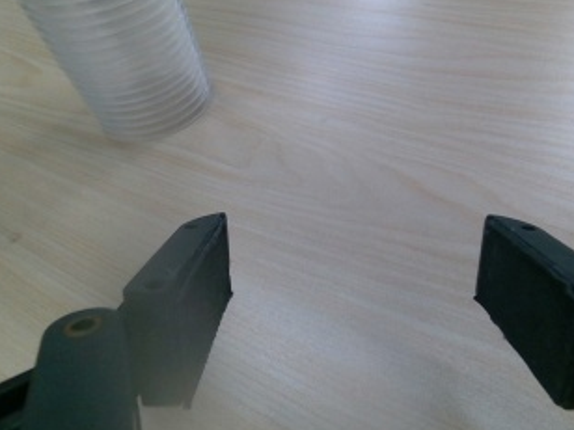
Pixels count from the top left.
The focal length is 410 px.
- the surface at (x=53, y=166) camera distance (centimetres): 23
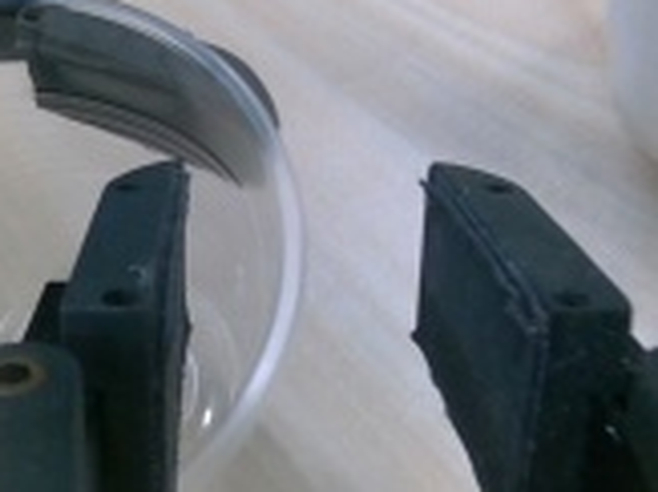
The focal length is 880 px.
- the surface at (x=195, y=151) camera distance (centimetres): 13
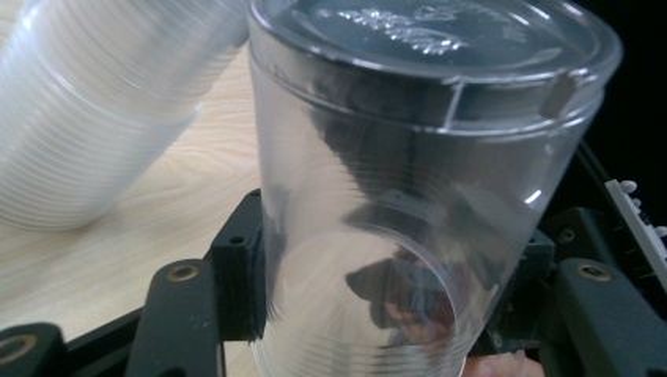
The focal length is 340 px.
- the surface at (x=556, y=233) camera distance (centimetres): 17
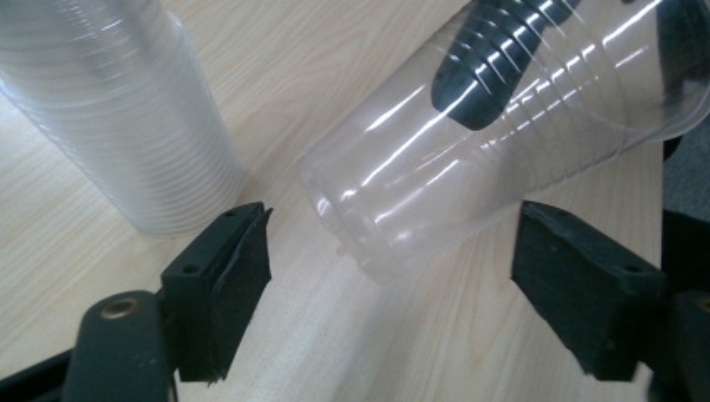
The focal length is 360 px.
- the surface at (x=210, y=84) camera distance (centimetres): 29
